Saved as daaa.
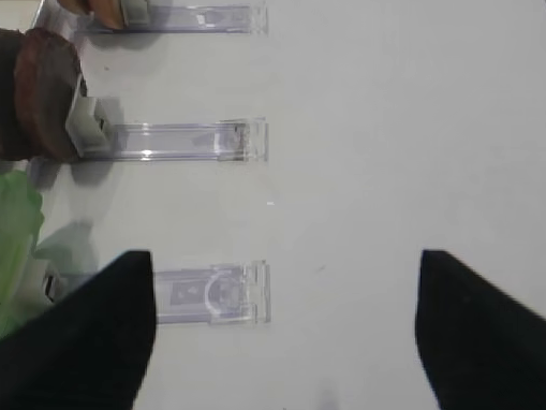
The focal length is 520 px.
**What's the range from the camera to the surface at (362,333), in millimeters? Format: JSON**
{"answer_mm": 325}

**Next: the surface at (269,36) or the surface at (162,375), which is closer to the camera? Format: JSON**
{"answer": "surface at (162,375)"}

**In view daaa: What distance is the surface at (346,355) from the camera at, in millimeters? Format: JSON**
{"answer_mm": 319}

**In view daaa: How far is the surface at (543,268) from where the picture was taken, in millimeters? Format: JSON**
{"answer_mm": 346}

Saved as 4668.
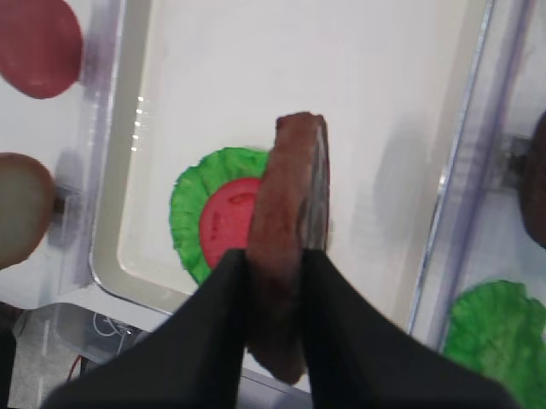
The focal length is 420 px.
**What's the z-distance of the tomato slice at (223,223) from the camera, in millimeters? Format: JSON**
{"answer_mm": 305}

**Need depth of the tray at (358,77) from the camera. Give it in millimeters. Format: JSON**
{"answer_mm": 302}

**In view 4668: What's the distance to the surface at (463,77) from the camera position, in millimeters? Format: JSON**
{"answer_mm": 286}

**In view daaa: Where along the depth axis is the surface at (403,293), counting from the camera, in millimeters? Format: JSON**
{"answer_mm": 338}

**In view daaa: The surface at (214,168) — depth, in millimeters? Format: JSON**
{"answer_mm": 393}

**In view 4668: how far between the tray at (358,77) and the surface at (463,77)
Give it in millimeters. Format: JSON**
{"answer_mm": 70}

